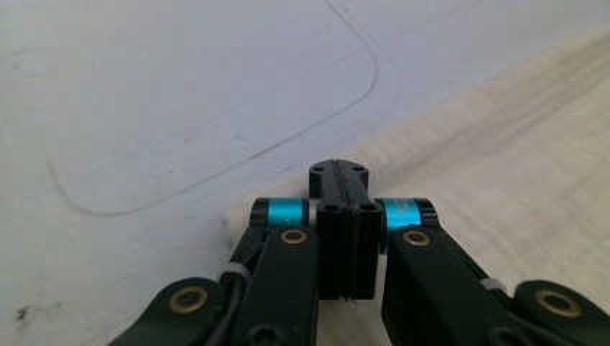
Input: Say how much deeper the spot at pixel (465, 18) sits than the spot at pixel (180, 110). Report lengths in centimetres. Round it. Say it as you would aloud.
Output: Three centimetres
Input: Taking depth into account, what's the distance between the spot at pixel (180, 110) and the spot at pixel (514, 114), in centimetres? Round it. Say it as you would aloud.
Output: Fourteen centimetres
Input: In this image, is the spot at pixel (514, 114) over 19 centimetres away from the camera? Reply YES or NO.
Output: NO
